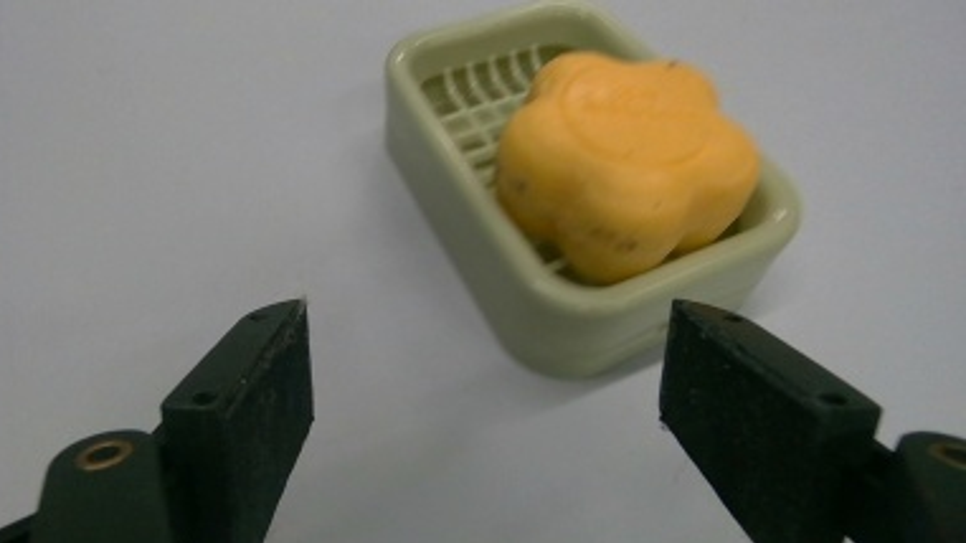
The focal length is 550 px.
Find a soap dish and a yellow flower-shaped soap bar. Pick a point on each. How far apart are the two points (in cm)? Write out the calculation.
Soap dish: at (571, 326), depth ≈ 13.5 cm
Yellow flower-shaped soap bar: at (627, 168), depth ≈ 12.7 cm
Difference across the image ≈ 3.8 cm
Depth difference = 13.5 - 12.7 = 0.8 cm
Total distance = √(difference across the image² + depth difference²) = √(3.8² + 0.8²) = 3.9 cm
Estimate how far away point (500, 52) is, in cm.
19.5
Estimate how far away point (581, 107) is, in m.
0.136
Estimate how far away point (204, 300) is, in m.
0.166
